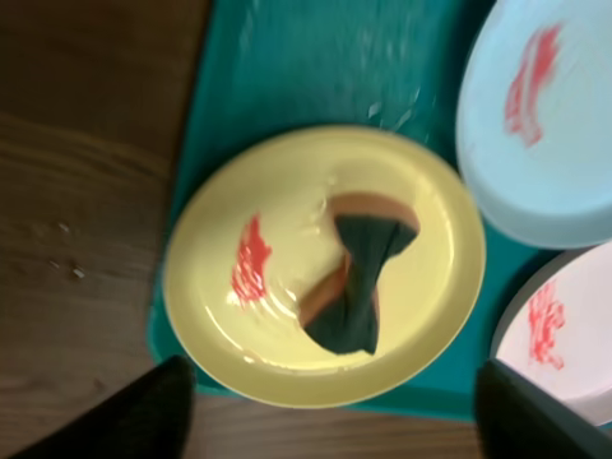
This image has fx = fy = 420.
Operator: how wide the yellow-green plate is?
Robot: 18.6 centimeters wide.
Operator: I'm wondering how far the yellow-green plate at pixel x=241, y=337 is from the turquoise tray at pixel x=332, y=61.
Robot: Looks like 17.3 centimeters.
Operator: Which one is less deep in the scene, the yellow-green plate or the turquoise tray?
Robot: the turquoise tray
